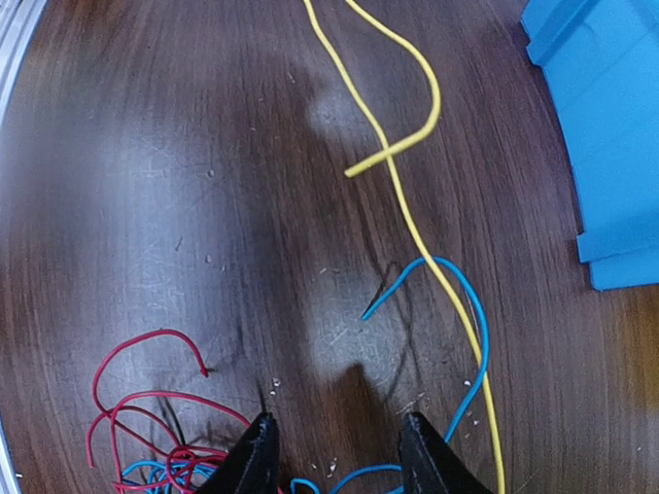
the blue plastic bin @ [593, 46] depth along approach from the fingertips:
4.3 inches.
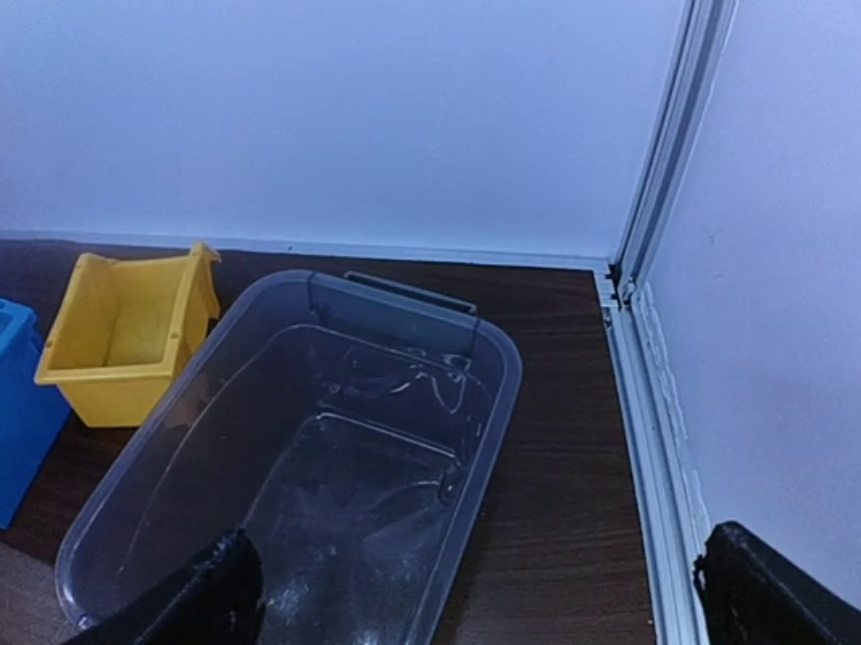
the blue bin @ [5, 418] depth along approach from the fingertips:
6.2 inches.
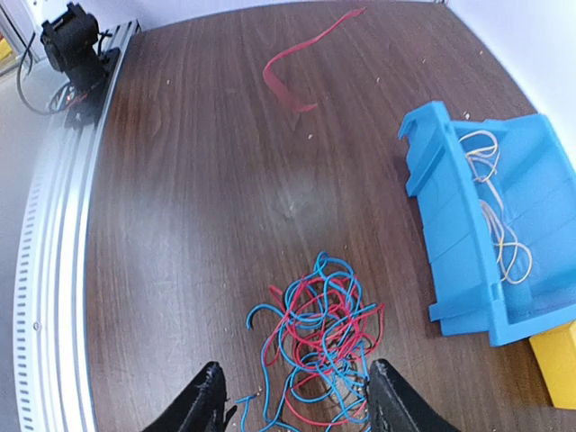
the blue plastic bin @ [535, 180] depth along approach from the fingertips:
7.5 inches.
